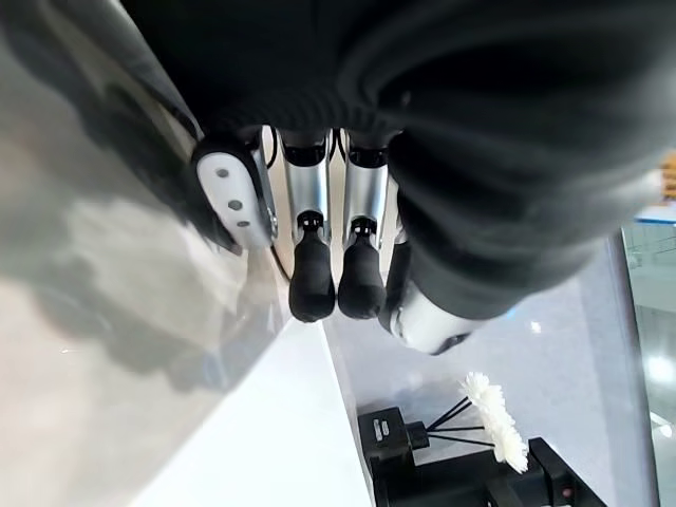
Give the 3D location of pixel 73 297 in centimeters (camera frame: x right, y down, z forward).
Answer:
(-6.4, 0.6, 7.9)

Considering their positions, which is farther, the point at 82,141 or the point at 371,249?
the point at 371,249

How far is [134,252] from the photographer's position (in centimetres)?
9.6

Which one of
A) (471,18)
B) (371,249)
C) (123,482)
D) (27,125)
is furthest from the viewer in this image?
(371,249)

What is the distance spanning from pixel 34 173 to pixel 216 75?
4.3cm

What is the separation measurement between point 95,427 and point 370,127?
0.10 m

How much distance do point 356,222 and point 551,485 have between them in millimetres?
330

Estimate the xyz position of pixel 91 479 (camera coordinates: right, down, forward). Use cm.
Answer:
(-6.5, 5.3, 8.5)

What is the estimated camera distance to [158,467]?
0.11m

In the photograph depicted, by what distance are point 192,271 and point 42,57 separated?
0.236 feet

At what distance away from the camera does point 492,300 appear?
0.07 meters

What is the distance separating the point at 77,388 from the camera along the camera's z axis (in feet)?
0.27

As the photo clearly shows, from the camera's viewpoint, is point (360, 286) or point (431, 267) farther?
point (360, 286)

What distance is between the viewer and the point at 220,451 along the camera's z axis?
147 millimetres

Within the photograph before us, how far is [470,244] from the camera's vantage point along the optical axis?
0.217 ft

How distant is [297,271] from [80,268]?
0.07 meters

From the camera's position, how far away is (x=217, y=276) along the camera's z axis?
0.14 m

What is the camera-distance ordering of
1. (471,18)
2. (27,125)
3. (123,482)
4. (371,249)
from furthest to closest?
(371,249), (123,482), (27,125), (471,18)

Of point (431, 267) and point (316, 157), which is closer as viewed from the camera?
point (431, 267)

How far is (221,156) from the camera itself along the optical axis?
81mm

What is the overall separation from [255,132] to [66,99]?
0.04 meters

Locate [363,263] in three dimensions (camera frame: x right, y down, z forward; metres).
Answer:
(0.007, -0.004, 0.125)

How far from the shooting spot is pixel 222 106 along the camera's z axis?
7.1cm
